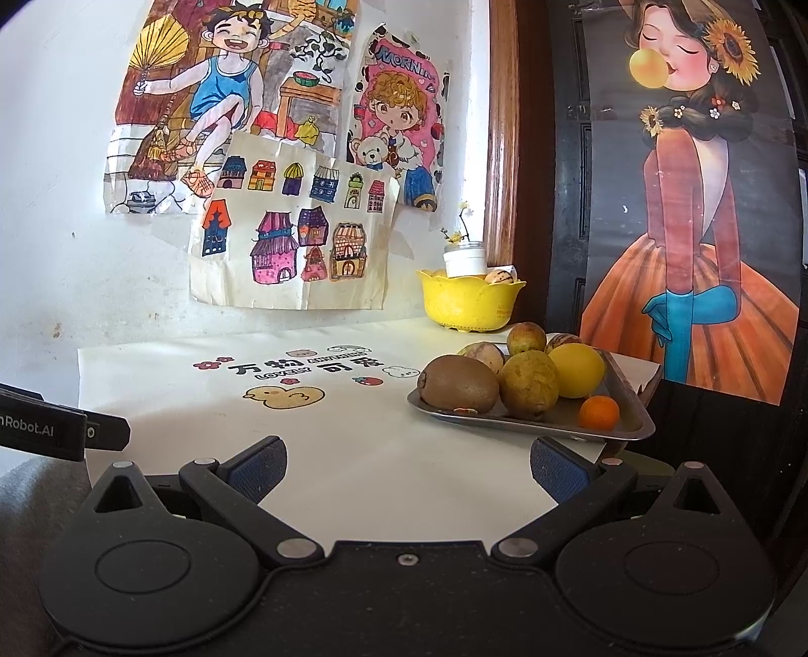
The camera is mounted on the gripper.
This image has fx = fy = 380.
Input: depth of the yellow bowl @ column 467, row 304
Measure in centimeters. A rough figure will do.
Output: The z-distance from the camera to the yellow bowl @ column 467, row 304 is 65 centimeters.
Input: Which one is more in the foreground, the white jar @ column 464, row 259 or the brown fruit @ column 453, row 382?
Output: From the camera's viewpoint, the closer of the white jar @ column 464, row 259 and the brown fruit @ column 453, row 382 is the brown fruit.
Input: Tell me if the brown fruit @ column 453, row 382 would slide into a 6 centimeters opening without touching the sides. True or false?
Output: True.
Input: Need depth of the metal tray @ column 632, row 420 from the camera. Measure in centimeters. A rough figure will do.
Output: The metal tray @ column 632, row 420 lies at roughly 26 centimeters from the camera.
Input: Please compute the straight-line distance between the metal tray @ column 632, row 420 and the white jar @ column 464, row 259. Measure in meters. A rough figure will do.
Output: The Euclidean distance from the metal tray @ column 632, row 420 to the white jar @ column 464, row 259 measures 0.47 meters.
